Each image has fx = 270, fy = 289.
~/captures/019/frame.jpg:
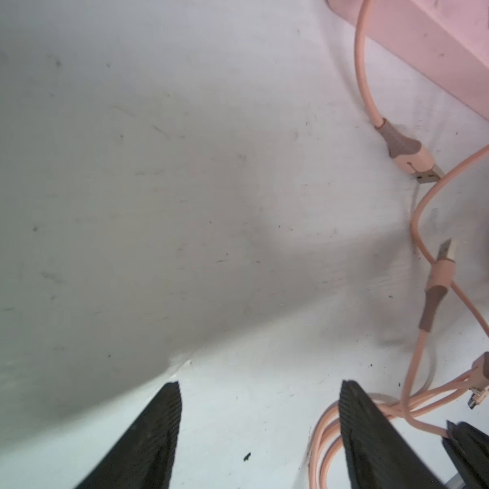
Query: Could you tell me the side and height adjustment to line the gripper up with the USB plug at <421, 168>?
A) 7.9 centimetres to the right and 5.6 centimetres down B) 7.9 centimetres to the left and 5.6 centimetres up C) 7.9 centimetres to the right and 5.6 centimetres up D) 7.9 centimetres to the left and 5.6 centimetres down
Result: C)
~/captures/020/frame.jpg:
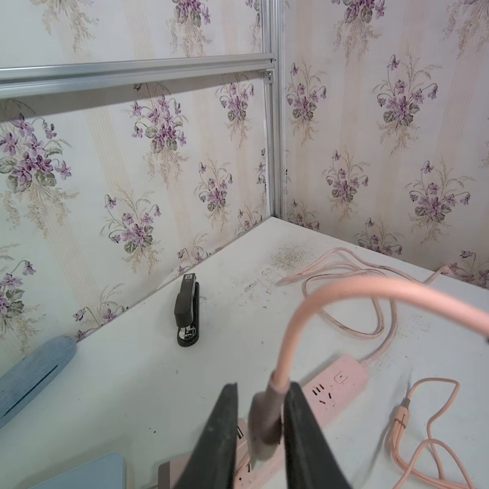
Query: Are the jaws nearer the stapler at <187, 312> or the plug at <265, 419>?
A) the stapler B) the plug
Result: B)
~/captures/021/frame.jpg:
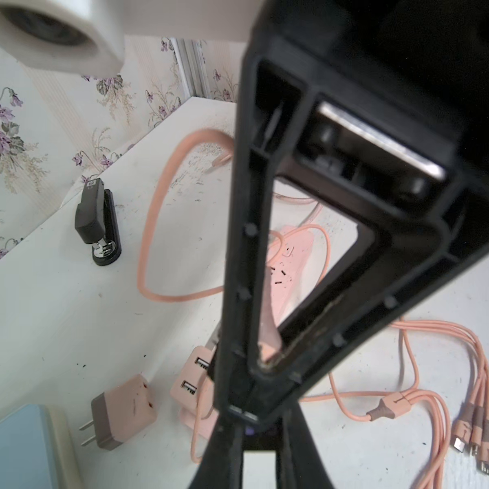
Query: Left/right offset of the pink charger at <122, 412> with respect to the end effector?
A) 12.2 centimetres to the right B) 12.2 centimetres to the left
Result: B)
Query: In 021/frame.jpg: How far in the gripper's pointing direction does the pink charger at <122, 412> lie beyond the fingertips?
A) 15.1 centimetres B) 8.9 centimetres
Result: B)
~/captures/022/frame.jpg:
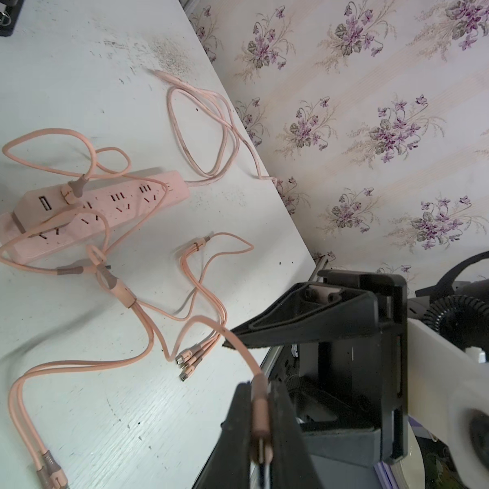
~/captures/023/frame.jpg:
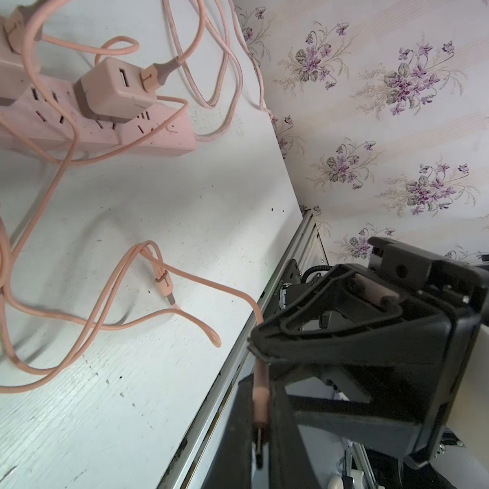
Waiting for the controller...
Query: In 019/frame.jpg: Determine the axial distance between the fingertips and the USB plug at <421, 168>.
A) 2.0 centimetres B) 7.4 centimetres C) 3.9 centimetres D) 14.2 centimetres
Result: B)
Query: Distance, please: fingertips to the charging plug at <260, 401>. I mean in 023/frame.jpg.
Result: 1.3 centimetres
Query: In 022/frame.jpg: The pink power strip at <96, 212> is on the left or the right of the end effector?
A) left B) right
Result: A)
